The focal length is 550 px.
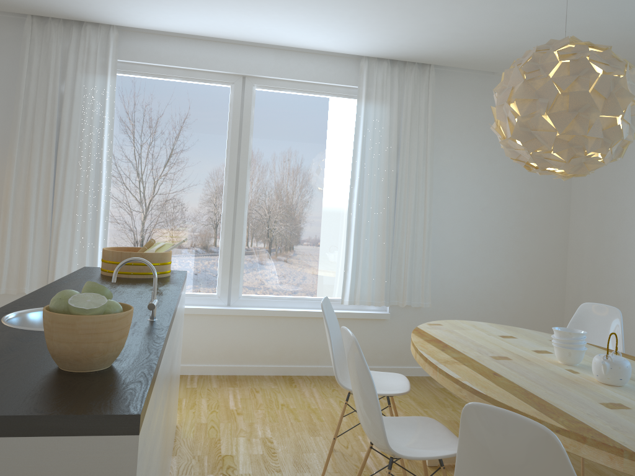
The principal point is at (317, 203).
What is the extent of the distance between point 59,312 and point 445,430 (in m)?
1.71

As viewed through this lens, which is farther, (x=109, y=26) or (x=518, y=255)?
(x=518, y=255)

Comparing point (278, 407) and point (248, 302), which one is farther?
point (248, 302)

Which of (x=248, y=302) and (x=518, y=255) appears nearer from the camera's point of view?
(x=248, y=302)

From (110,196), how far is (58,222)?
415 mm

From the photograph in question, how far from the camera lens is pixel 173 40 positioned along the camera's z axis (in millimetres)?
4394

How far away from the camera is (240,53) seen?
4.50m

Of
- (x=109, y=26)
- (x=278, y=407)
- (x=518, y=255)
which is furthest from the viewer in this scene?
(x=518, y=255)

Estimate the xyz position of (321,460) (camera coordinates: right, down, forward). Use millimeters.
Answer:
(22, 1417, 3020)

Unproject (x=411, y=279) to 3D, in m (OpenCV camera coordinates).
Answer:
(0.80, 0.65, 4.67)

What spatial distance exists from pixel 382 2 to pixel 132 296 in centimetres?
231

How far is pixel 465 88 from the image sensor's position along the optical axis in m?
4.89

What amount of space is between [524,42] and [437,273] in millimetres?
2019

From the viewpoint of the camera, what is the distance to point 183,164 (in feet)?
14.8

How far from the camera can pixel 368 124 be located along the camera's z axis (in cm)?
467

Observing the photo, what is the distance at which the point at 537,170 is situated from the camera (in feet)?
8.16

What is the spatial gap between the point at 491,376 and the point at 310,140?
284 centimetres

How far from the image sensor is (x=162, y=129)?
4.47 metres

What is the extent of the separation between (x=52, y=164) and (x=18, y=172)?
254mm

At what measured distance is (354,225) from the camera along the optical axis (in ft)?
15.1

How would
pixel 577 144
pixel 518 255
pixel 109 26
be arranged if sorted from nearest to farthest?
1. pixel 577 144
2. pixel 109 26
3. pixel 518 255

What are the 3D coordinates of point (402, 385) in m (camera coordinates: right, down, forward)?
(0.45, 0.98, 2.94)

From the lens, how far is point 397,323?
15.6 feet
